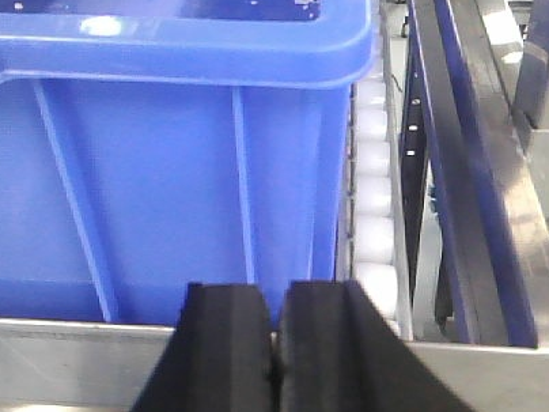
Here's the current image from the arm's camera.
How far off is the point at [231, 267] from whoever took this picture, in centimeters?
29.5 centimeters
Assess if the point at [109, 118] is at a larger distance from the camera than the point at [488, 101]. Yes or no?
no
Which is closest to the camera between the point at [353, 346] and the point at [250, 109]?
the point at [353, 346]
